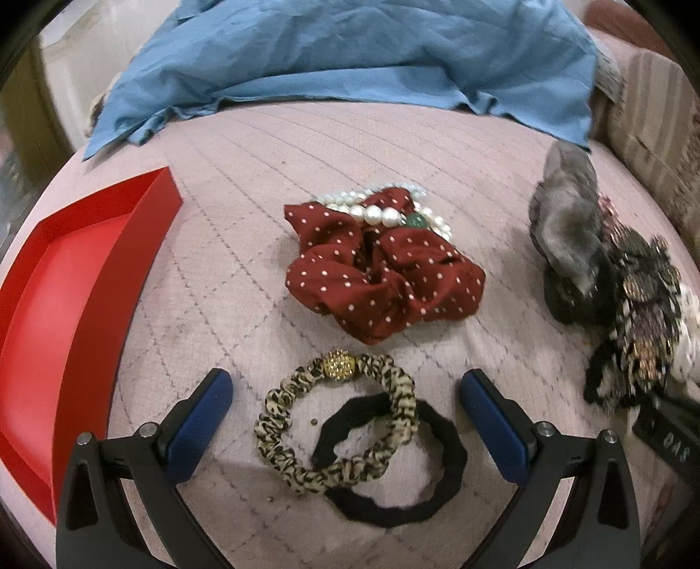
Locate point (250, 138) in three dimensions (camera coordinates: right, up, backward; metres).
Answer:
(-0.103, 0.163, -0.235)

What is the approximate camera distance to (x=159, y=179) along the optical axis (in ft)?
0.461

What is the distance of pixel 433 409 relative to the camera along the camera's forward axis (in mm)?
91

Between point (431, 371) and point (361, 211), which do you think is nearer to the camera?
point (431, 371)

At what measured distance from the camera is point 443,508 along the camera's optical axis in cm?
7.2

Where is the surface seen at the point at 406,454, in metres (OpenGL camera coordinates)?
(0.022, -0.061, -0.087)

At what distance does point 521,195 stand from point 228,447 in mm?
255

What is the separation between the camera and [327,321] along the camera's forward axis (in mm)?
120

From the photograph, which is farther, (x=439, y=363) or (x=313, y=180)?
(x=313, y=180)

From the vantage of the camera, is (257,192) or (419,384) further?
(257,192)

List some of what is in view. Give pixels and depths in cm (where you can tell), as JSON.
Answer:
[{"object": "leopard-print hair tie", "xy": [337, 420]}, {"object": "red tray", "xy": [78, 280]}, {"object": "grey gauze bow", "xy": [568, 228], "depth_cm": 8.8}, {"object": "pearl bracelet", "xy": [380, 210]}, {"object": "black hair band", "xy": [393, 464]}, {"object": "dark red dotted scrunchie", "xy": [385, 272], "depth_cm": 9.3}]

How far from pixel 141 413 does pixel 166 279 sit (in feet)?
0.264

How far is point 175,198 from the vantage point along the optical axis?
6.52 inches

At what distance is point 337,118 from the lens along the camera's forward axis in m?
0.254

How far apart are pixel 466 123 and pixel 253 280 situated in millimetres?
307

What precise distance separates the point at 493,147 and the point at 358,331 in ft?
0.851

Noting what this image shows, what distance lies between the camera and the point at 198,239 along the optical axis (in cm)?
15.2

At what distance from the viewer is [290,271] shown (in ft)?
0.339
